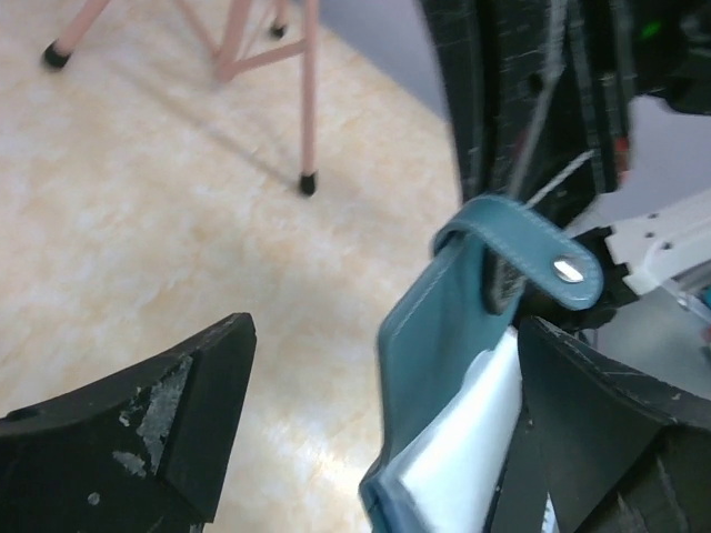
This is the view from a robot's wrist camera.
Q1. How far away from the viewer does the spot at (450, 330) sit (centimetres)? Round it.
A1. about 15 centimetres

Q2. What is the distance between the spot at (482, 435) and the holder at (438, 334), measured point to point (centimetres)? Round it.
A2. about 7 centimetres

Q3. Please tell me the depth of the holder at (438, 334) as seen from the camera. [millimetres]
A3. about 146 millimetres

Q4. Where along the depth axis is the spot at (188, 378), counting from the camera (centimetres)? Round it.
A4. about 10 centimetres

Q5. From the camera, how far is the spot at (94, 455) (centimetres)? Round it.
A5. about 7 centimetres

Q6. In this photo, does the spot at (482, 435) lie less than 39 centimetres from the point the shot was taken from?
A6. yes

